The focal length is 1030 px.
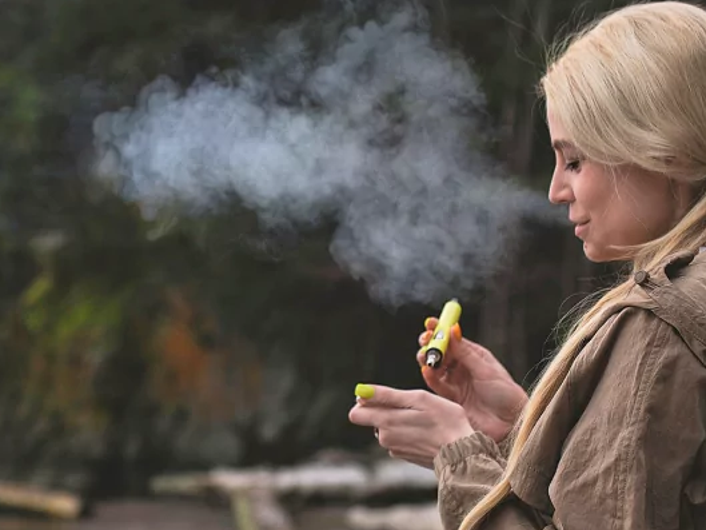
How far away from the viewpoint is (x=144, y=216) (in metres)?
15.2

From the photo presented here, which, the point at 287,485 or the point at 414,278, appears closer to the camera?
the point at 414,278

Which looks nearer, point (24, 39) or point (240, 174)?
point (240, 174)

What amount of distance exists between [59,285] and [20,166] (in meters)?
2.65

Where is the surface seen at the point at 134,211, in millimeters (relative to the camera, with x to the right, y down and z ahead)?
(-3214, -780, 15418)

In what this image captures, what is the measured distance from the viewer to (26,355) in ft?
49.5

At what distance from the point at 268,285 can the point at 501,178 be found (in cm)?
477

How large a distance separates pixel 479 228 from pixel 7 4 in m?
17.9

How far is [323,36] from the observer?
9.25 metres

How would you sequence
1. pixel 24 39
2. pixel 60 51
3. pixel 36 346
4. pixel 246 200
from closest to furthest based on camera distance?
pixel 246 200, pixel 60 51, pixel 36 346, pixel 24 39

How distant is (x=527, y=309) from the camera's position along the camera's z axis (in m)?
10.8

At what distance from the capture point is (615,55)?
4.42 feet

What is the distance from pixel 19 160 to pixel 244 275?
20.7 ft

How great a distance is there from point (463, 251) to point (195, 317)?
6.89 meters

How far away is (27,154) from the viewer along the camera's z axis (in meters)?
16.6

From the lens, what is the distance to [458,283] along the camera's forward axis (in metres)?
9.53

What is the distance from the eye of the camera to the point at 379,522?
840cm

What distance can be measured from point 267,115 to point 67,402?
790cm

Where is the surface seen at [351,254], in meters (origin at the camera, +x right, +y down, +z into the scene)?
(-0.01, -0.10, 9.87)

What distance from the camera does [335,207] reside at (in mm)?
9281

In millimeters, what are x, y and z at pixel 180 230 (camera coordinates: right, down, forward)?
(-2127, -426, 12932)

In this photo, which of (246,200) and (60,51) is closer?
(246,200)

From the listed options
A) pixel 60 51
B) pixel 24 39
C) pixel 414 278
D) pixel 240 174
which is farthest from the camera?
pixel 24 39
